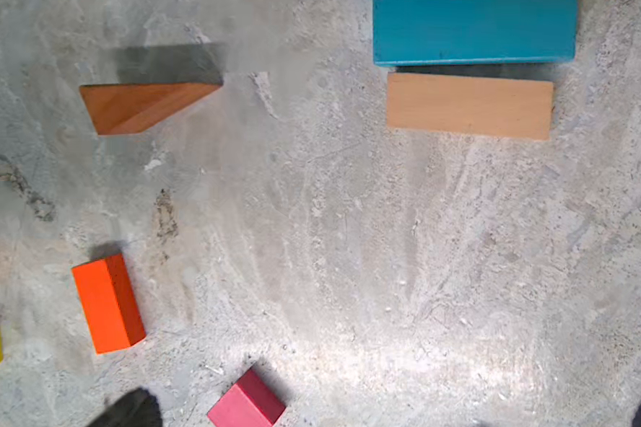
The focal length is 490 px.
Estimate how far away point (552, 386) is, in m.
0.24
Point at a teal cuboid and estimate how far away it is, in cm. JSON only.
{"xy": [474, 25], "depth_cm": 21.6}
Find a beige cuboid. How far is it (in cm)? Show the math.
Pixel: (467, 106)
Opposite edges: (387, 100), (552, 112)
Size in the image = √((552 - 387)² + (112 - 100)²) = 165 px
Physical size ≈ 7.4 cm
Depth = focal length × physical size / size in the image = 490 × 7.4 / 165 = 22.0 cm
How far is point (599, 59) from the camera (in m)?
0.22
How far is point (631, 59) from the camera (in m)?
0.22
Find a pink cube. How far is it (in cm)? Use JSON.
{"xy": [246, 412], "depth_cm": 26.1}
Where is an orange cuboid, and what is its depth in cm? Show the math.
Pixel: (107, 304)
Opposite edges: (96, 259), (122, 349)
Size in the image = √((122 - 96)² + (349 - 259)²) = 94 px
Physical size ≈ 5.0 cm
Depth = focal length × physical size / size in the image = 490 × 5.0 / 94 = 26.1 cm
